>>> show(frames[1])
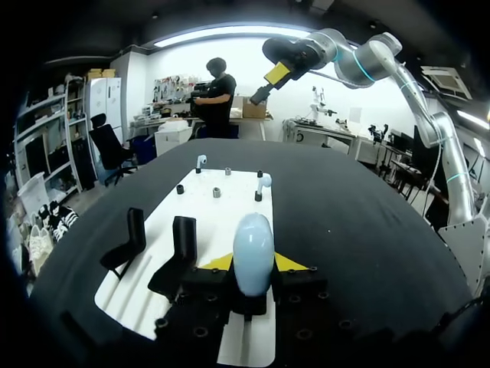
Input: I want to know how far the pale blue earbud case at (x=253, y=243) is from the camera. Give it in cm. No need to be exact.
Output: About 9 centimetres.
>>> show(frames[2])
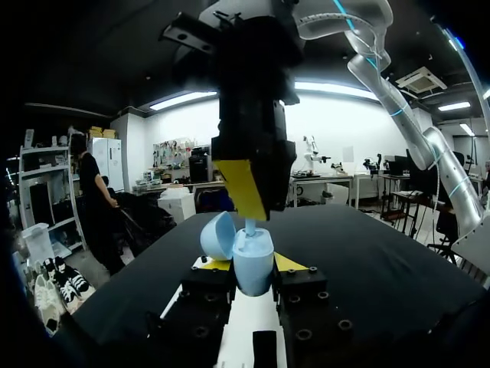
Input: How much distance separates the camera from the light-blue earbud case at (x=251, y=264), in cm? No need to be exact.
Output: About 9 centimetres.
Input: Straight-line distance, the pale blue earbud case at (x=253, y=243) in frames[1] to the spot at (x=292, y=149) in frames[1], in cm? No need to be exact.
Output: About 52 centimetres.
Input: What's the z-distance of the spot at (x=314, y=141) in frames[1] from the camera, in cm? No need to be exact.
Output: About 289 centimetres.
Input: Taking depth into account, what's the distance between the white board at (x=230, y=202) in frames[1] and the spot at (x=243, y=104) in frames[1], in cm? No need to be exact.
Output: About 232 centimetres.
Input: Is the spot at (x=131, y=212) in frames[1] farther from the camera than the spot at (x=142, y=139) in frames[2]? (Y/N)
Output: N.
